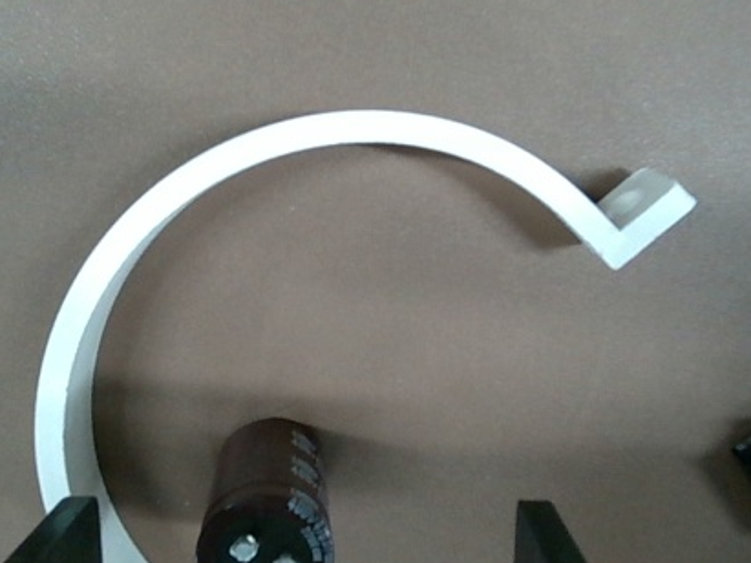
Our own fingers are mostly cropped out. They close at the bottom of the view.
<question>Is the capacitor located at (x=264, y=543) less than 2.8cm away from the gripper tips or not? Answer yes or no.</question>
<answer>yes</answer>
